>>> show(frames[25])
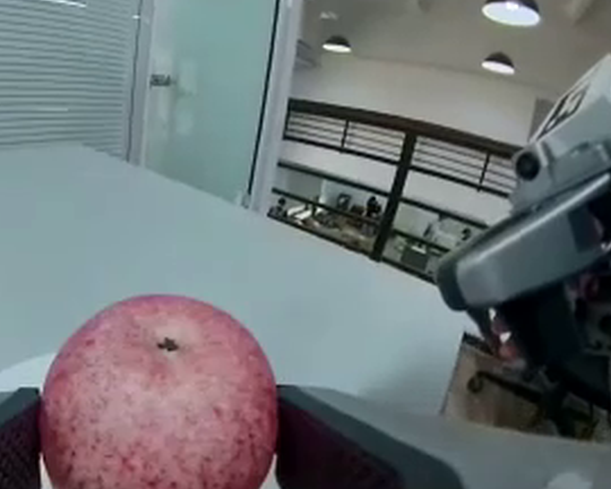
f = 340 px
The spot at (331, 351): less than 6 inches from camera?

no

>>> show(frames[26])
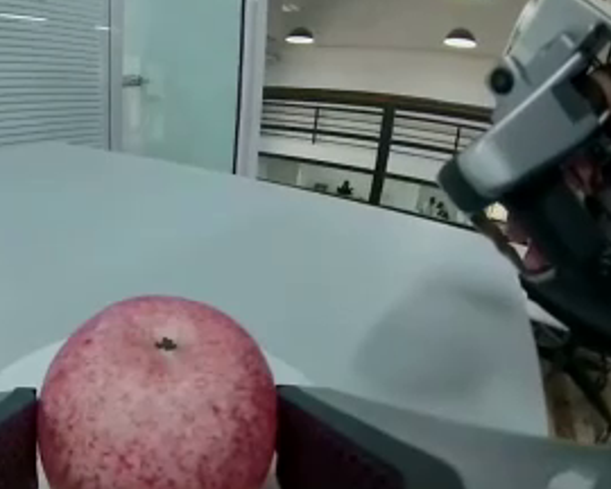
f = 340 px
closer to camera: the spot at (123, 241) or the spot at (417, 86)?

the spot at (123, 241)

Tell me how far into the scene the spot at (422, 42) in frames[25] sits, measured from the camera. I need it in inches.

173.9 inches

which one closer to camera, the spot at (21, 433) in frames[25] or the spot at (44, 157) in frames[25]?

the spot at (21, 433) in frames[25]

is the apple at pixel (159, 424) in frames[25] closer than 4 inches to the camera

yes

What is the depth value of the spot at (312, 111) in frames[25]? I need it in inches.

80.9 inches

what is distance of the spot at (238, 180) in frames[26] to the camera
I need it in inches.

21.1 inches

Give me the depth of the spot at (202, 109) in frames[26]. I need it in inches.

64.7 inches

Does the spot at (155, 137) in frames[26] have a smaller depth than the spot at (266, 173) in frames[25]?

yes

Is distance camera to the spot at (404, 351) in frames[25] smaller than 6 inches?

no

